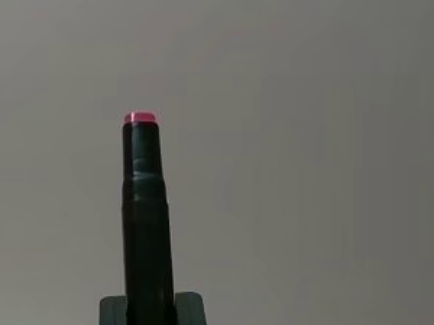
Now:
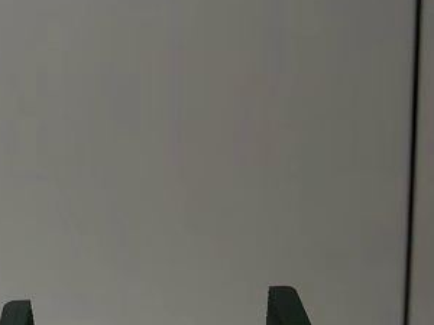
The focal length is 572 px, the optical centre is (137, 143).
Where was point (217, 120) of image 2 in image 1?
[326, 153]
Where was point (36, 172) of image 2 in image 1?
hidden
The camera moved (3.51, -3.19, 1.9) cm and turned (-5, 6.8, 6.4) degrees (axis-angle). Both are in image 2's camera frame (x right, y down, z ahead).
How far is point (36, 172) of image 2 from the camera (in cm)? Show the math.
Match in image 1: hidden, so can't triangulate
Depth by eye ≈ 57.6 cm
